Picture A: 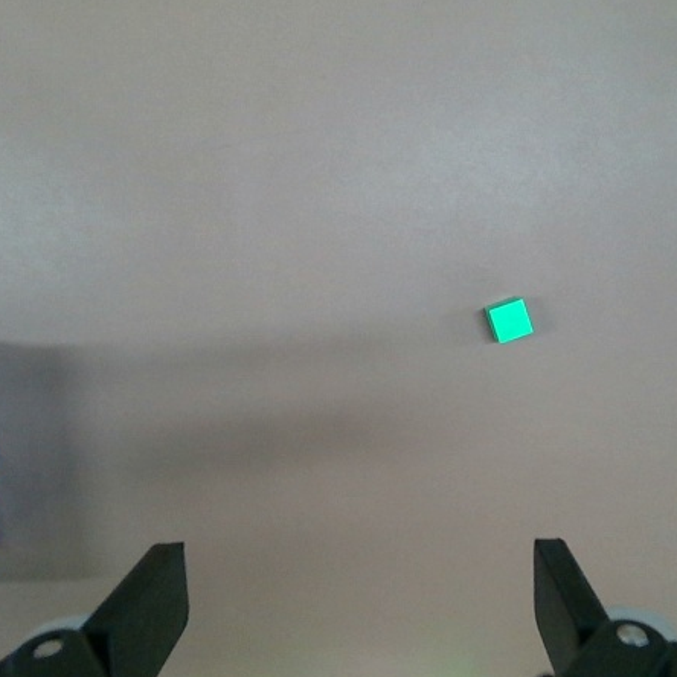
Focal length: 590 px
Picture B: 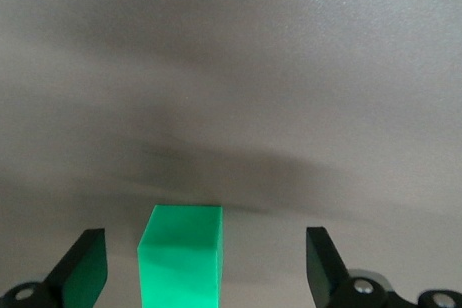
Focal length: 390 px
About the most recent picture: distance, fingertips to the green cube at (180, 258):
1.4 centimetres
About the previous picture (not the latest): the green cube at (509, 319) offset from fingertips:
right: 12.3 centimetres, up: 2.6 centimetres, forward: 42.5 centimetres
